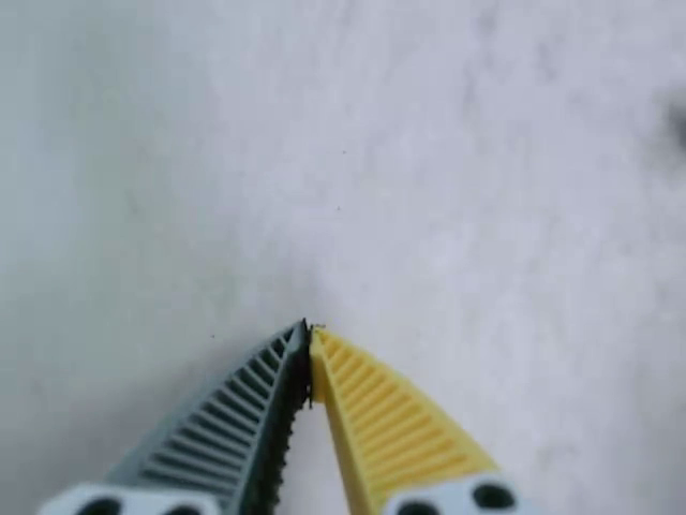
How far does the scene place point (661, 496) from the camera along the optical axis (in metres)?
0.128

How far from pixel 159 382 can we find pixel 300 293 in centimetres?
4.9

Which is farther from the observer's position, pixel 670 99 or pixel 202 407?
pixel 670 99

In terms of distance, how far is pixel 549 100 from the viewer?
0.146 metres

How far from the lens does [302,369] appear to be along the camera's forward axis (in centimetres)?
11.4

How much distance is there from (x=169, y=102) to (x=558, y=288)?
0.133m

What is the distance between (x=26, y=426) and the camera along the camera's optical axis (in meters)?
0.145

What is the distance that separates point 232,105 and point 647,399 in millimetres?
149

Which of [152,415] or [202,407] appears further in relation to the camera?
[152,415]

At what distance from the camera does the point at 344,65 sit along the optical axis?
15.3 centimetres

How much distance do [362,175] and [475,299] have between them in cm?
5.0

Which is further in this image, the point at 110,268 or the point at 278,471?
the point at 110,268

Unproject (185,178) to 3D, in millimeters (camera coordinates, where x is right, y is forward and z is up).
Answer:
(-50, 152, 26)

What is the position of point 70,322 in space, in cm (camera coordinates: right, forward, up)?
(-8.4, 14.9, -1.9)

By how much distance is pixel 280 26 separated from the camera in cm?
15.7

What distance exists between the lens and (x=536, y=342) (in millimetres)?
136

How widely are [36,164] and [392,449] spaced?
145 mm

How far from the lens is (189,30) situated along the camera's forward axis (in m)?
0.160

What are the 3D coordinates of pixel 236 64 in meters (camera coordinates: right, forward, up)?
(-0.035, 0.157, 0.063)

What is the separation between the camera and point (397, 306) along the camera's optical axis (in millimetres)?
141

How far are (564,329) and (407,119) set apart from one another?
0.077 meters
